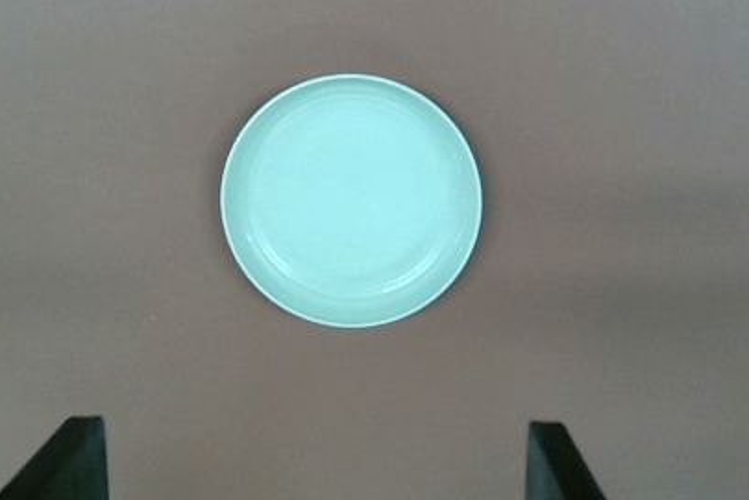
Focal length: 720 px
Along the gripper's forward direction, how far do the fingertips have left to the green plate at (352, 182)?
0.399 metres
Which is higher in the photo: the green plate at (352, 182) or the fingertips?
the green plate at (352, 182)
